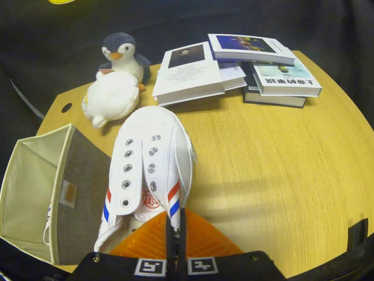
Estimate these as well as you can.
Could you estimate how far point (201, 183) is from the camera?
34.6 centimetres

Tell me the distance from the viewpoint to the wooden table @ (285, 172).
32.3 centimetres

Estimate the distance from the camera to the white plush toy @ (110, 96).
42.4 centimetres

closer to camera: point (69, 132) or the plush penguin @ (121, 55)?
point (69, 132)

